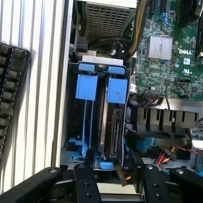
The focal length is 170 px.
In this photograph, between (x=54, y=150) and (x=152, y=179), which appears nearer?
(x=152, y=179)

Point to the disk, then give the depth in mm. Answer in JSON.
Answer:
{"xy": [112, 127], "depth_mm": 191}

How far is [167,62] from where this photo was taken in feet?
1.077

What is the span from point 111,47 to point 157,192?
0.286m

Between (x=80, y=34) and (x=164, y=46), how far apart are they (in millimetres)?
181

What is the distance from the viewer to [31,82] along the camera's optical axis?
0.333 metres

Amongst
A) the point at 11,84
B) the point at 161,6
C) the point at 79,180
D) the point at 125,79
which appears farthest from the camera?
the point at 161,6

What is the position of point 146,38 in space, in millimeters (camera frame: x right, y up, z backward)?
(87, 122, -323)

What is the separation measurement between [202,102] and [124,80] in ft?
0.817

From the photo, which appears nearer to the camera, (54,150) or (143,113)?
(54,150)

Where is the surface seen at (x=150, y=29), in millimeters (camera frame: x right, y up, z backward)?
(95, 140, -323)

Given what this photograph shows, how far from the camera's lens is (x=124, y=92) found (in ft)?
0.606

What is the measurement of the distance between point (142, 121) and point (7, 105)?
23.6 cm

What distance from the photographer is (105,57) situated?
0.248 meters

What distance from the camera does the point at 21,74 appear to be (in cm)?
30.9

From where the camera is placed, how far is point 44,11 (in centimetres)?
32.9

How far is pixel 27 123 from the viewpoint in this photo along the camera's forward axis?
0.336 metres

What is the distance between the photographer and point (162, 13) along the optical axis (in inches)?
12.15
